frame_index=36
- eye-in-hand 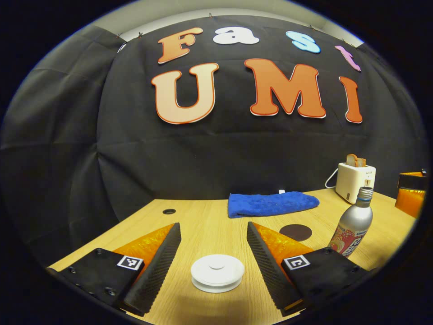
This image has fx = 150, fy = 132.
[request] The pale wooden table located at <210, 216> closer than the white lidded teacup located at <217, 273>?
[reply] no
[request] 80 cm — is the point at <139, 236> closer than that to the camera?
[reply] yes
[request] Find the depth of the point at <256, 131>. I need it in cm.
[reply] 55.2
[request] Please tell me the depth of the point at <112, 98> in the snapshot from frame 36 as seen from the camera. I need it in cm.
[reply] 52.5
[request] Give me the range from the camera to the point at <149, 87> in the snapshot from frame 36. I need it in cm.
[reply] 54.6
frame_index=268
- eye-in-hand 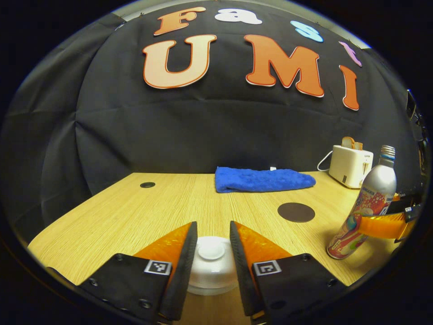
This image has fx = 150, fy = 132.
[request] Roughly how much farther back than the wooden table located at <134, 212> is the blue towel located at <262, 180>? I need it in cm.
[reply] 15.3
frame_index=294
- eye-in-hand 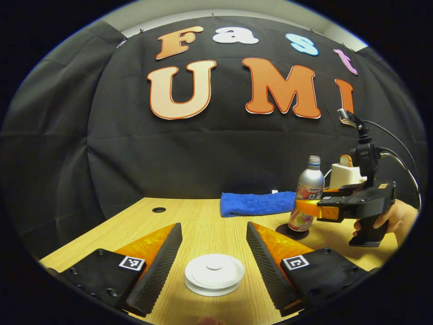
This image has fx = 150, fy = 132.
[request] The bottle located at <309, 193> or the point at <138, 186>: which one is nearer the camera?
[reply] bottle located at <309, 193>
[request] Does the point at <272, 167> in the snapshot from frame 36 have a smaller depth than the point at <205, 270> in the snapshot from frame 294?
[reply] no
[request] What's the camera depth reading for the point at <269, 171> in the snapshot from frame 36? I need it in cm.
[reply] 58.5
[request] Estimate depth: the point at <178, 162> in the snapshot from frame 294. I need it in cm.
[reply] 58.0
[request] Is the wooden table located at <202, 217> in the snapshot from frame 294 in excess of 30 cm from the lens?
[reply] yes
